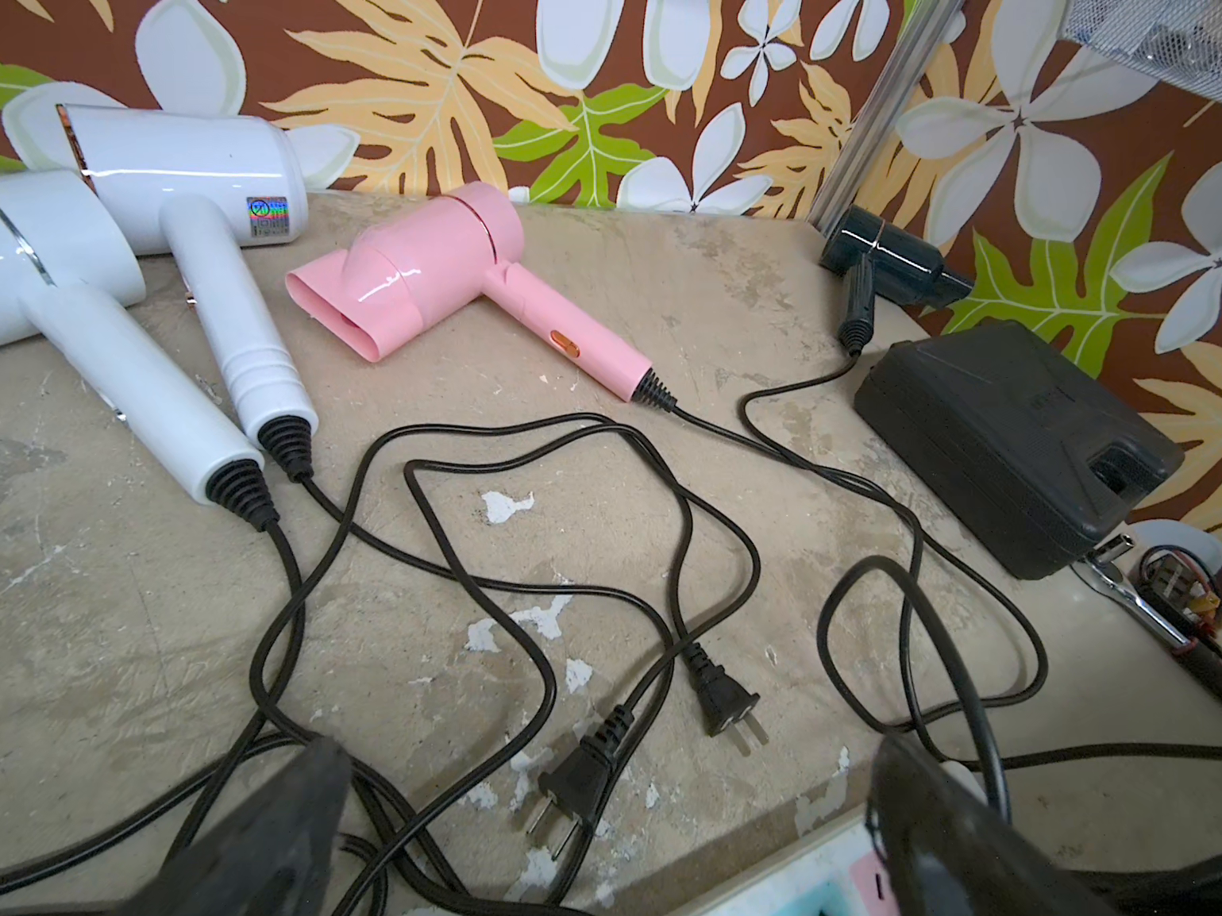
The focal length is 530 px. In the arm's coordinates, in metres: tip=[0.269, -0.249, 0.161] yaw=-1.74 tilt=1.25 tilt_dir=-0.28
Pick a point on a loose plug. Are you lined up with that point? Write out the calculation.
Loose plug: pixel (580, 777)
Spot straight below the gripper: (499, 897)
Gap right in the picture ~ 0.024 m
Gap up in the picture ~ 0.036 m
Picture right, in the arm's axes = (cos(yaw), sin(yaw)) = (cos(-1.74), sin(-1.74)) = (-0.168, -0.986)
Picture up, in the arm's axes = (-sin(yaw), cos(yaw)) = (0.986, -0.168)
Move = gap right * picture right + gap up * picture up = 0.024 * (-0.168, -0.986) + 0.036 * (0.986, -0.168) = (0.031, -0.030) m
Target = tip + move = (0.269, -0.249) + (0.031, -0.030) = (0.300, -0.279) m
Length of the move = sqrt(0.031**2 + (-0.030)**2) = 0.043 m
Lined up (within 0.02 m)? 0.043 >= 0.02, so no
